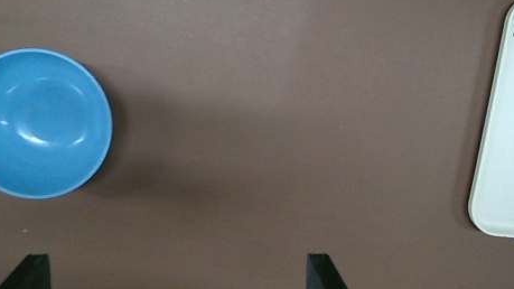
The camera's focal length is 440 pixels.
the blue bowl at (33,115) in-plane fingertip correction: 158 mm to the left, then 24 mm up.
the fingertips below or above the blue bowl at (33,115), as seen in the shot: Below.
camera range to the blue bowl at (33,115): 416 mm.
